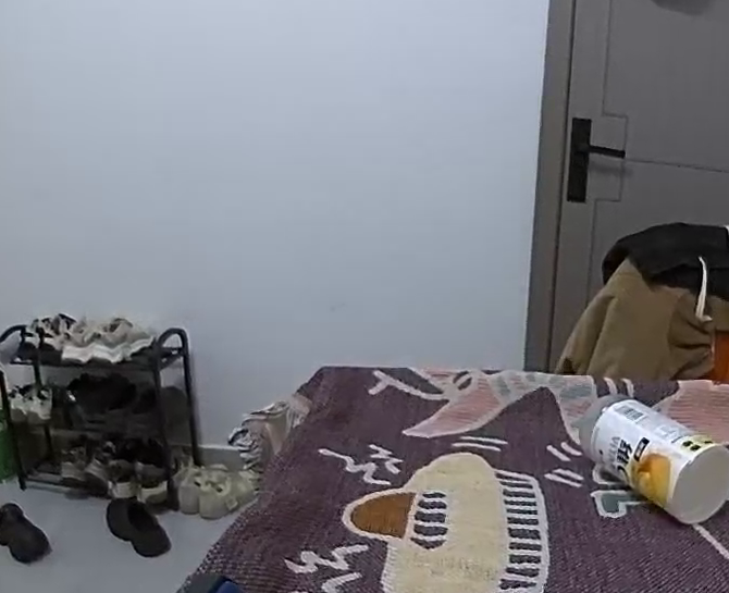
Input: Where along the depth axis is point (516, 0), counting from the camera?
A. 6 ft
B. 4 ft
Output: A.
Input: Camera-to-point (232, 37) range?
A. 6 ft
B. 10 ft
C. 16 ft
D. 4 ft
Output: A.
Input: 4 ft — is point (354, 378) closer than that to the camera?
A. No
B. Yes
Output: B.
